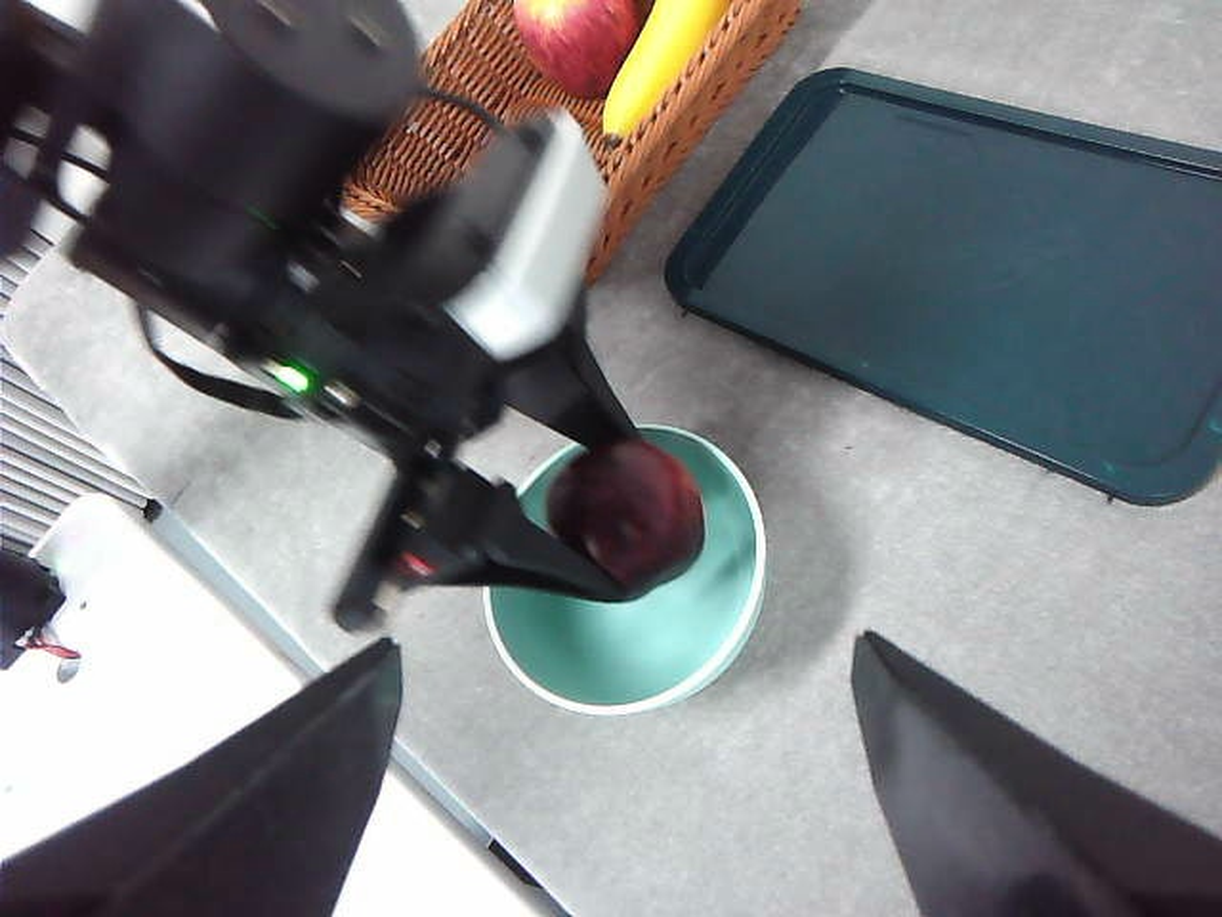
Does the plum have a width below 0.08 meters?
Yes.
To be placed on the plum, does the dark green tray at (x=955, y=268) have to go down or up in the frame?
Down.
is the bowl at (x=631, y=640) left or right of the dark green tray at (x=955, y=268) in this picture?
Left.
Looking at the dark green tray at (x=955, y=268), would the plum have to come closer to the camera or go farther from it to end up there?
Farther.
Relative position in the image: is the dark green tray at (x=955, y=268) right or left of the plum?
Right.
To be placed on the dark green tray at (x=955, y=268), does the bowl at (x=631, y=640) have to go down or up in the frame?
Up.
